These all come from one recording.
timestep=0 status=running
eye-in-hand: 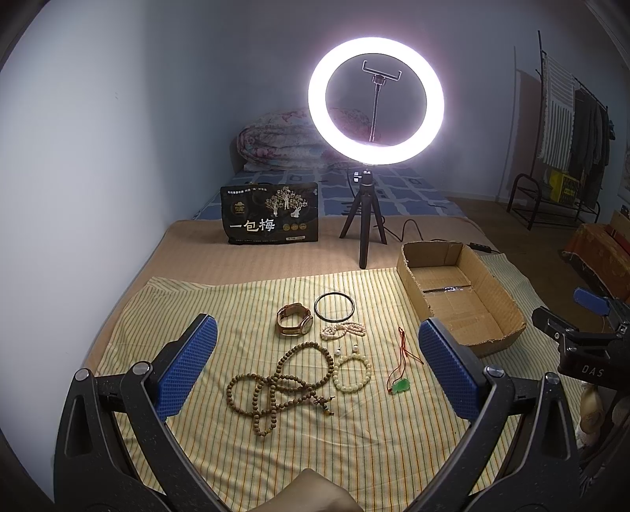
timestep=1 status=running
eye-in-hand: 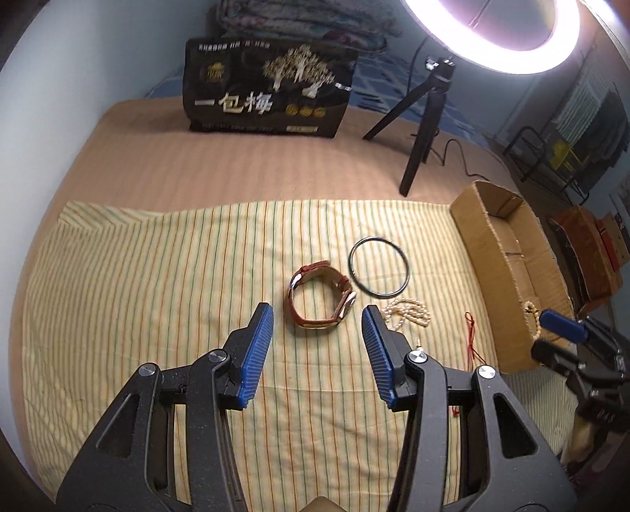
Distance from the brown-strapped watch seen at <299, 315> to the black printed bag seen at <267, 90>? 11.3 inches.
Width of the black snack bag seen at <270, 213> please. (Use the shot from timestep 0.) 5.7 inches.
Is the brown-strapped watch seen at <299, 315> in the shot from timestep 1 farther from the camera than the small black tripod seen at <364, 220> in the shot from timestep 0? Nope.
